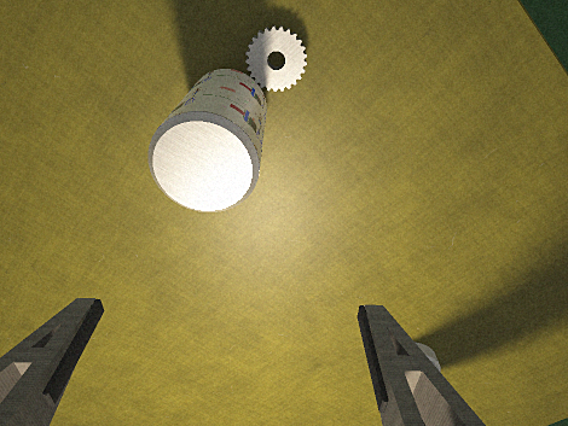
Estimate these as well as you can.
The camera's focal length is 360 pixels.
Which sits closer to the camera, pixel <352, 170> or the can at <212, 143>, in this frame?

The can at <212, 143>.

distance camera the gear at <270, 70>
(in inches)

About 11.0 inches.

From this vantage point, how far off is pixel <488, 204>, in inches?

About 14.4 inches.

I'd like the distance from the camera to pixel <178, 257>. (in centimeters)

About 40.3 centimeters.

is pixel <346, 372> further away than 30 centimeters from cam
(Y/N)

Y.

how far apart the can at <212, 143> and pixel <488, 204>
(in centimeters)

About 30.0 centimeters.

